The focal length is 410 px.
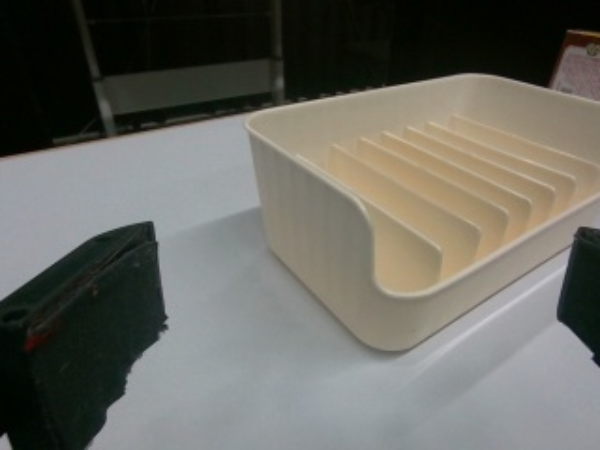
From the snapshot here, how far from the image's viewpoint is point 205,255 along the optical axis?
285mm

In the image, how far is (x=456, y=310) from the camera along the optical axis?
21.2cm

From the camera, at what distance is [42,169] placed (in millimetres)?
396

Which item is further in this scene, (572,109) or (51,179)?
(51,179)

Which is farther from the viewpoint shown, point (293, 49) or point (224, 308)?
point (293, 49)

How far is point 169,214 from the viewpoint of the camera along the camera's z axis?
0.33 metres

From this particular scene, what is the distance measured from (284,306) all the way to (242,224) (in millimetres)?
94

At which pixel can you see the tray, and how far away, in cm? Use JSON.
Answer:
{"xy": [319, 205], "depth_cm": 19.4}

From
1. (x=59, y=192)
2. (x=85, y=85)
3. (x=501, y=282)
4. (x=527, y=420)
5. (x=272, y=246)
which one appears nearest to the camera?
(x=527, y=420)

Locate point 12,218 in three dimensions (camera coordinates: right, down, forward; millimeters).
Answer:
(-222, -5, 325)

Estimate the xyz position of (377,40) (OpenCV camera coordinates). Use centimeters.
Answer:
(39.5, -93.4, 203.3)

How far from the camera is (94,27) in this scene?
1.61 metres

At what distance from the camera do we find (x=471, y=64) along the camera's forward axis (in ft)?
3.48

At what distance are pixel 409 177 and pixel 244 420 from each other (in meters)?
0.17

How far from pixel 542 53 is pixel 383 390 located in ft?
2.91

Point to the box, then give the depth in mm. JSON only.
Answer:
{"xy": [599, 62], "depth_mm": 356}

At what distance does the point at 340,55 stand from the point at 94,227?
2014mm

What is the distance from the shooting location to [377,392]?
0.640 ft

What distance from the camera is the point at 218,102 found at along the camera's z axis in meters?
1.99
